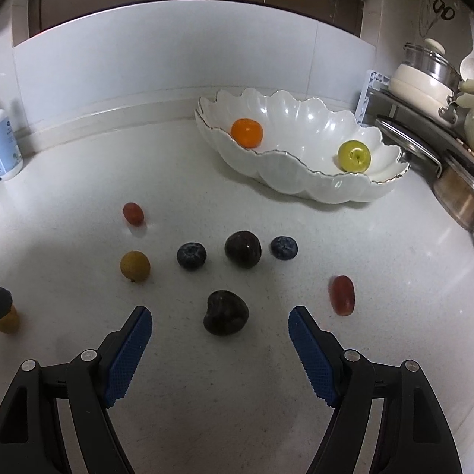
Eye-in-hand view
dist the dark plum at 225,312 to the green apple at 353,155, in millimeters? 258 mm
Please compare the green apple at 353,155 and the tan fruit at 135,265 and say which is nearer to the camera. the tan fruit
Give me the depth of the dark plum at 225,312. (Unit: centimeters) 13.1 cm
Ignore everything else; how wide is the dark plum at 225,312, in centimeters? 2.6 cm
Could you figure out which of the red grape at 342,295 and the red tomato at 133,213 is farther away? the red tomato
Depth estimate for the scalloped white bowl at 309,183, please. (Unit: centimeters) 18.0 cm
